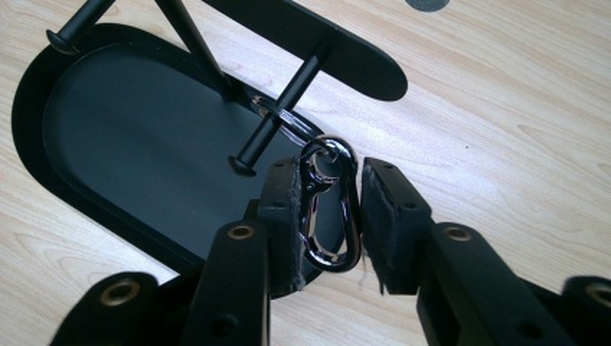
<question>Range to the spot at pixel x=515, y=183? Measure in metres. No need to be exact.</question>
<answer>0.27 m</answer>
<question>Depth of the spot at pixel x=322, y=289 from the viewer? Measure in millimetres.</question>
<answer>262 mm</answer>
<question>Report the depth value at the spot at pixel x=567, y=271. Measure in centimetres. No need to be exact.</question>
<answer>26 cm</answer>
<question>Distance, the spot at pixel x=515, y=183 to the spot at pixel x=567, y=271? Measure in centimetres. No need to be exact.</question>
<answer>8 cm</answer>
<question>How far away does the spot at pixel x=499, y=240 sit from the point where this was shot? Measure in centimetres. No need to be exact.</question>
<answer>27 cm</answer>
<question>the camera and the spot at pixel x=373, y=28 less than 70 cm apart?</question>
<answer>yes</answer>
